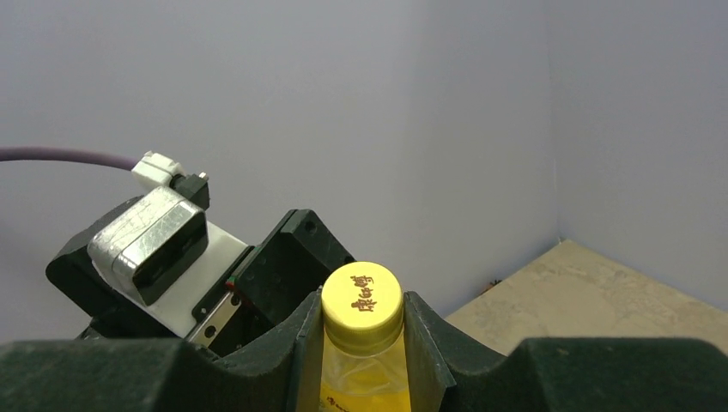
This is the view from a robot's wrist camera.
Q: So is point (522,237) further from the camera than 0.4 meters, would you say? True or false?
A: true
Q: So is point (431,60) further from the camera than 0.36 meters, would you say? True or false?
A: true
Q: So is point (708,336) further from the camera than 0.9 meters, would you say? True or false?
A: false
Q: So is point (663,42) further from the camera than 0.23 meters, would you say? True or false?
A: true
